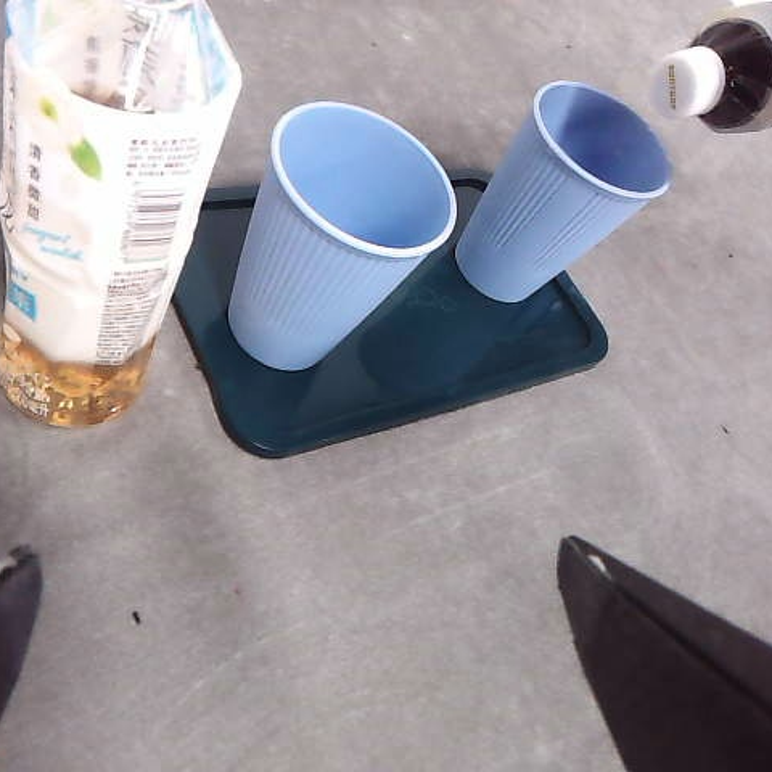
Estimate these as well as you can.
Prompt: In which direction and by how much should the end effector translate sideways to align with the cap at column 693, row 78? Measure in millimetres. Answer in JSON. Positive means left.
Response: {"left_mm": -209}

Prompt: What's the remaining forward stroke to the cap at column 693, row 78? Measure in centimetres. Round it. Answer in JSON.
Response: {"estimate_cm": 32}

